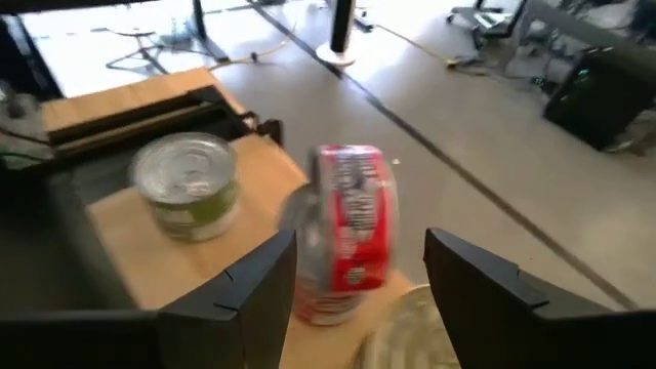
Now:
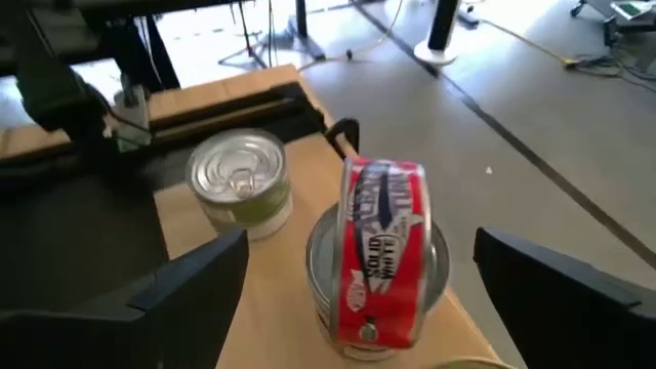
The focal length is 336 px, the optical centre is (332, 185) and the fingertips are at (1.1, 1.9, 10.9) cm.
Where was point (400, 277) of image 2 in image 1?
[377, 228]
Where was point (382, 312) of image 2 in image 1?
[367, 257]
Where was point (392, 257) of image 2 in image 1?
[370, 213]
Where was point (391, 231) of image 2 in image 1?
[366, 194]
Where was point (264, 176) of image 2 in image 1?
[217, 176]
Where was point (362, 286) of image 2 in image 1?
[351, 238]
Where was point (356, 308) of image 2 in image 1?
[348, 256]
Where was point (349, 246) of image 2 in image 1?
[336, 209]
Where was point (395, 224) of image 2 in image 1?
[367, 189]
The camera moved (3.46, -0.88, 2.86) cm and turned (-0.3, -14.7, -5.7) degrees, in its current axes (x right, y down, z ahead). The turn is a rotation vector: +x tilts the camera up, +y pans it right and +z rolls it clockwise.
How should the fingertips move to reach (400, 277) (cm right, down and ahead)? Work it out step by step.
Same point in image 1: (377, 228)
Lens distortion: small
Corrected for the turn = (377, 228) rotated by (0.3, 14.7, 5.7) degrees = (465, 238)
Parallax in x = 465 - 400 = 65 px
Pixels from centre = 465 - 332 = 133 px
Depth = (focal length * move right - pixels from centre * move ahead) / parallax = (336 * 3.46 - 133 * 2.86) / 65 = (1162.56 - 380.38) / 65 = 782.18 / 65 = 12.0 cm
Right of the camera = (x - centre x) * depth / focal length = (400 - 332) * 12.0 / 336 = 2.4 cm
Down from the camera = (y - centre y) * depth / focal length = (277 - 185) * 12.0 / 336 = 3.3 cm
From the fingertips = (right, down, depth) - fingertips = (2.4, 3.3, 12.0) - (1.1, 1.9, 10.9) = (1.3, 1.4, 1.1) cm
Would the fingertips close on that exact spot? maybe
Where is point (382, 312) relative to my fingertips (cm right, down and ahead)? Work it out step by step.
Same point in image 1: (367, 257)
Lens distortion: small
Corrected for the turn = (367, 257) rotated by (0.3, 14.7, 5.7) degrees = (450, 267)
Parallax in x = 450 - 382 = 68 px
Pixels from centre = 450 - 332 = 118 px
Depth = (focal length * move right - pixels from centre * move ahead) / parallax = (336 * 3.46 - 118 * 2.86) / 68 = (1162.56 - 337.48) / 68 = 825.08 / 68 = 12.1 cm
Right of the camera = (x - centre x) * depth / focal length = (382 - 332) * 12.1 / 336 = 1.8 cm
Down from the camera = (y - centre y) * depth / focal length = (312 - 185) * 12.1 / 336 = 4.6 cm
From the fingertips = (right, down, depth) - fingertips = (1.8, 4.6, 12.1) - (1.1, 1.9, 10.9) = (0.7, 2.7, 1.2) cm
Would the fingertips close on that exact spot? no
